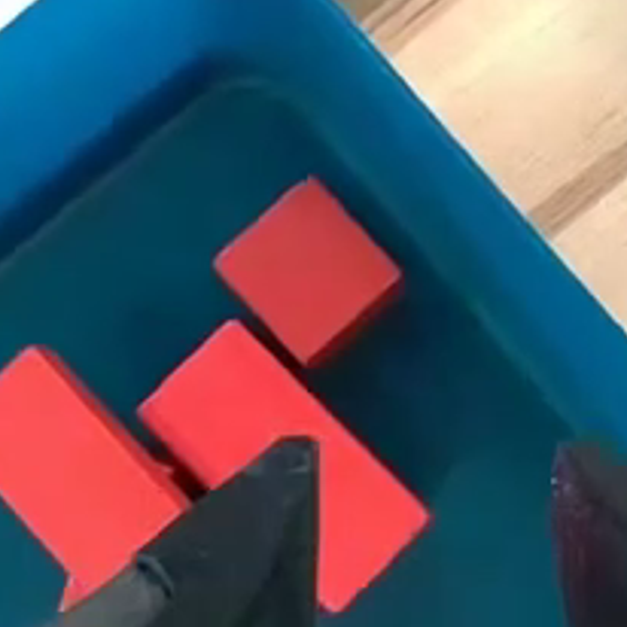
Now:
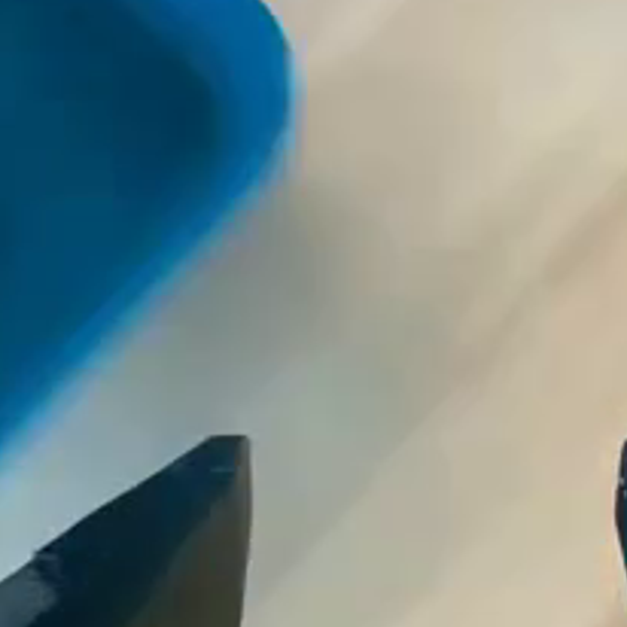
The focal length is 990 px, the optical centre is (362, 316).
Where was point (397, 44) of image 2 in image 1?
out of view
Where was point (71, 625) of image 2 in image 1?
on the gripper
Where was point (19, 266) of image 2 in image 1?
out of view
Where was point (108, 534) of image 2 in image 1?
on the gripper
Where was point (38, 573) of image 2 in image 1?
on the gripper
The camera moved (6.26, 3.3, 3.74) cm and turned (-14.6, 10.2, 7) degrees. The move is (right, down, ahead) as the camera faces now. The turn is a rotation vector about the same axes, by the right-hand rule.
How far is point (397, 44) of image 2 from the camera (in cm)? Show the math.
In image 1: out of view, so can't triangulate
Depth by eye ~ 20.9 cm
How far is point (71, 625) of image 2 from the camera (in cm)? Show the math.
In image 1: it moves with the camera, so can't triangulate
Depth by eye ~ 6.5 cm
